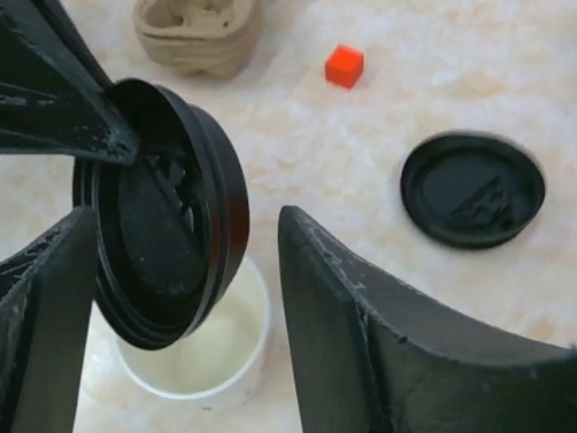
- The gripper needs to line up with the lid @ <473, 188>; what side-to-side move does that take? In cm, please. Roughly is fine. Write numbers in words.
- right: twenty centimetres
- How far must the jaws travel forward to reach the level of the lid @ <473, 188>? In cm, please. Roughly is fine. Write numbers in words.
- sixteen centimetres
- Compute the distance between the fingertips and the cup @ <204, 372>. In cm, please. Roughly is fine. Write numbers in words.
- twenty-nine centimetres
